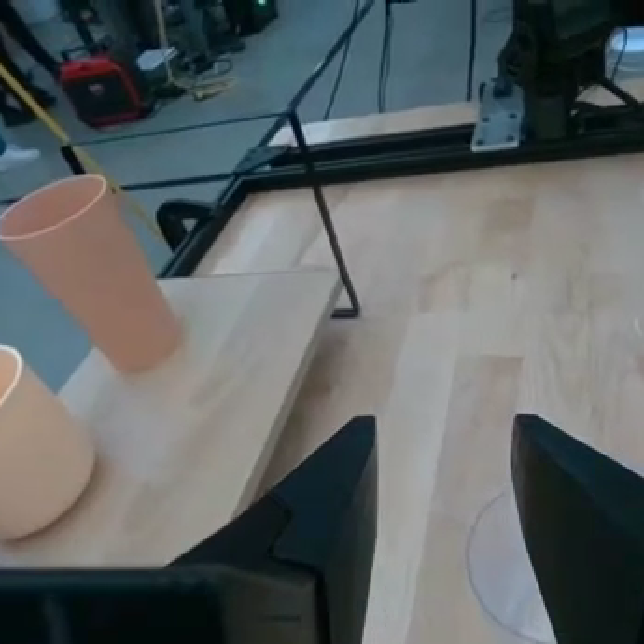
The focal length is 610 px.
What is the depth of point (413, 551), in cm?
34.7
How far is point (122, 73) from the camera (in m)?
3.726
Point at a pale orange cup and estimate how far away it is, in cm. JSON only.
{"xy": [64, 232], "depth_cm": 36.5}
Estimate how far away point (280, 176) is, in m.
0.717
